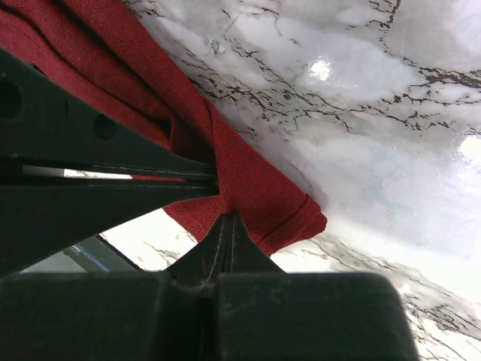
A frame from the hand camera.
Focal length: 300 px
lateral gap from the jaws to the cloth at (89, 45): left by 7.0 cm
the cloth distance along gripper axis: 6.5 cm
